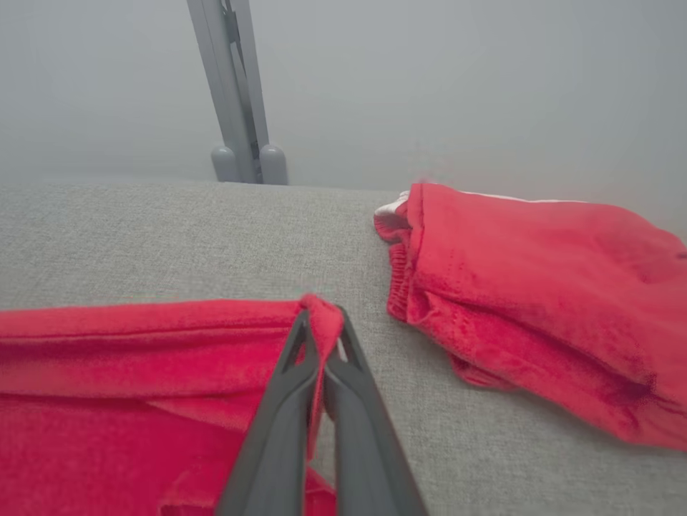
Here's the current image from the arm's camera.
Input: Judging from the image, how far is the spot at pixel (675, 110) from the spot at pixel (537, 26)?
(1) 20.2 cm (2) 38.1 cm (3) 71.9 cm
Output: (1) 20.2 cm
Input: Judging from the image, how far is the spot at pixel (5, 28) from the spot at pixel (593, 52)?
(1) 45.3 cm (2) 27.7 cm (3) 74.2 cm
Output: (3) 74.2 cm
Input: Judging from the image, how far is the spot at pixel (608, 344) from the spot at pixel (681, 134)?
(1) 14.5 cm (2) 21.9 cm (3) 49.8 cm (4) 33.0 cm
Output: (3) 49.8 cm
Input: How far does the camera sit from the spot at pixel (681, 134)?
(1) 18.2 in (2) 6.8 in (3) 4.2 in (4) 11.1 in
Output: (1) 18.2 in
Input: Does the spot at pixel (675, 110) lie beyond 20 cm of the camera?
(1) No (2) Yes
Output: (2) Yes
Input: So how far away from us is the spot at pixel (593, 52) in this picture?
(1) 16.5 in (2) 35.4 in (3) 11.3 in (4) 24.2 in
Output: (1) 16.5 in
